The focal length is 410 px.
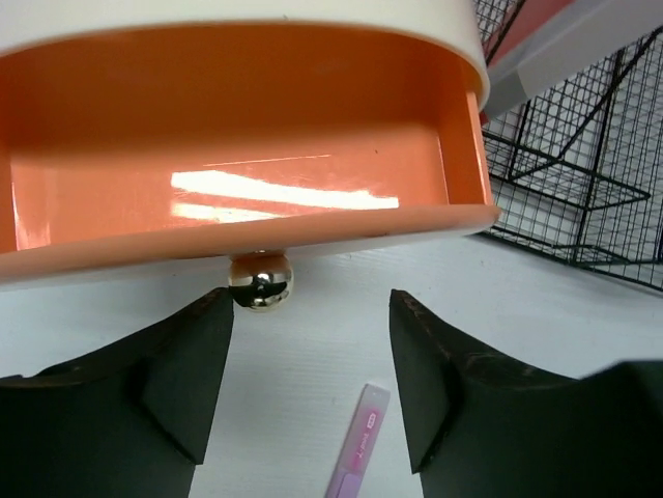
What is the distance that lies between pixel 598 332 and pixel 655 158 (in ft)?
0.636

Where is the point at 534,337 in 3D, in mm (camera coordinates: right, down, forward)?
(204, 82, 392)

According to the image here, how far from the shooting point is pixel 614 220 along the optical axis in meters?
0.409

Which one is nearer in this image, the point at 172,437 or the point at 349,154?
the point at 172,437

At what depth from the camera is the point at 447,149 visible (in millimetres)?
177

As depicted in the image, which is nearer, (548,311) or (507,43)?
(507,43)

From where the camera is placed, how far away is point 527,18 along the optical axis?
269 millimetres

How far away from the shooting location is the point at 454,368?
3.03 inches

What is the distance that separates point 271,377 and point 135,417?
0.282 m

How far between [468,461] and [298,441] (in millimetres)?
309

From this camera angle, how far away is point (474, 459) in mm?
68

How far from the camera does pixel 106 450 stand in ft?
0.220

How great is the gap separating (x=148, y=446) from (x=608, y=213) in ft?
1.536

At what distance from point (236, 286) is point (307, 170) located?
62 millimetres

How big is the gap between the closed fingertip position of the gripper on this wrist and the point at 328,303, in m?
0.212

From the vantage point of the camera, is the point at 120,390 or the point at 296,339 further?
the point at 296,339

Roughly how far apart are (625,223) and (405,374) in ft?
1.358

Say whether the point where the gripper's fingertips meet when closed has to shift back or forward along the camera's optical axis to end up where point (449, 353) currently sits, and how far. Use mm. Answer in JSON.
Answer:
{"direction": "back", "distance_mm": 63}

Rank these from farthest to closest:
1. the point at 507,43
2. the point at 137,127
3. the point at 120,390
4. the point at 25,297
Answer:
the point at 25,297 > the point at 507,43 > the point at 137,127 > the point at 120,390

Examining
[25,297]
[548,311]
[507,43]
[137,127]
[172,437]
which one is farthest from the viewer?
[548,311]

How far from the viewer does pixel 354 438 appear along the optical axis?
13.72 inches

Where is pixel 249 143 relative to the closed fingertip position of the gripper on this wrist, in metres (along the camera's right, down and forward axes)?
(-0.026, -0.062, 0.020)

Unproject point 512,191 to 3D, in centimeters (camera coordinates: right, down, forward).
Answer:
(18.3, -6.0, 39.2)

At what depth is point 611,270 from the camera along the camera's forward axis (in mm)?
407

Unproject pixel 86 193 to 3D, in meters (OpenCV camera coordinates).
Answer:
(-0.095, -0.024, 0.162)

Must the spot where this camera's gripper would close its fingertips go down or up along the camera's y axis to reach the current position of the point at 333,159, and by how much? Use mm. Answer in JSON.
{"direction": "up", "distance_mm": 57}

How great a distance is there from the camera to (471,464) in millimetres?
69
